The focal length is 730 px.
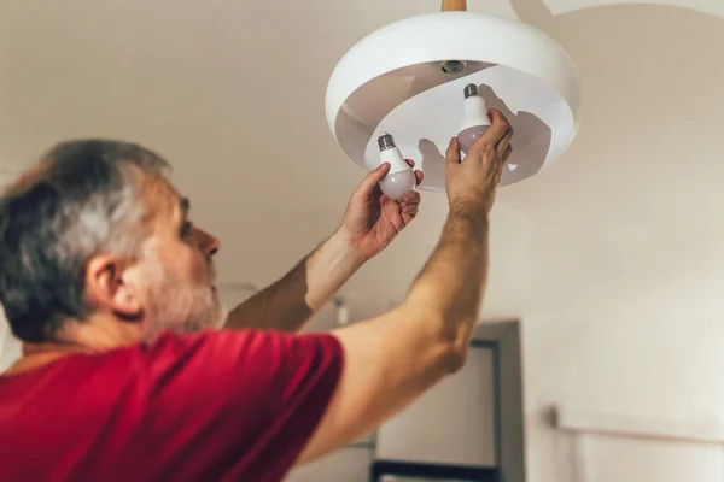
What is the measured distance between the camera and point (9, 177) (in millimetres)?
1296

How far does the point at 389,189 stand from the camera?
2.58 feet

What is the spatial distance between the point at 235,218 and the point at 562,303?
71 centimetres

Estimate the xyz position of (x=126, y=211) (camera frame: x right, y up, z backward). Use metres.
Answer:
(-0.22, 0.03, -0.67)

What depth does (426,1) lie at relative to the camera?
91cm

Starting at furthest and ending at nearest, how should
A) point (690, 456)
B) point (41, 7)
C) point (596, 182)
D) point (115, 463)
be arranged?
1. point (690, 456)
2. point (596, 182)
3. point (41, 7)
4. point (115, 463)

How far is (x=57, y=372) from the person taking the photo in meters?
0.57

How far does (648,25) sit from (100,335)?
75cm

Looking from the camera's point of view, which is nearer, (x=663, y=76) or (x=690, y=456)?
(x=663, y=76)

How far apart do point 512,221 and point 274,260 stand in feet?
1.76

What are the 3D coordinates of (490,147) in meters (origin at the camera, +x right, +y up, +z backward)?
(0.13, 0.10, -0.75)

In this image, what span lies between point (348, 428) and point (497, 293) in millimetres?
1043

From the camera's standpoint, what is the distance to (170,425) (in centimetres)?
54

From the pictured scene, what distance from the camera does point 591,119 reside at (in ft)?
3.53

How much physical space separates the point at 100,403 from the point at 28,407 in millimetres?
55

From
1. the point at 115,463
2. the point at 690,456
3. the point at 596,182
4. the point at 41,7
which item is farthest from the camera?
the point at 690,456

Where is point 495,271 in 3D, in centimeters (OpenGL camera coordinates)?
(28, -6, -154)

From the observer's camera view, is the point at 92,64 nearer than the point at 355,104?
No

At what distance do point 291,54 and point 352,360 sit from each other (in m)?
0.55

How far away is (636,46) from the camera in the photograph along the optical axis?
953 millimetres

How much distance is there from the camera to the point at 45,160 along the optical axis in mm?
688

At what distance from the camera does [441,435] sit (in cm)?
169

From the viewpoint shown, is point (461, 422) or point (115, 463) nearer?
point (115, 463)
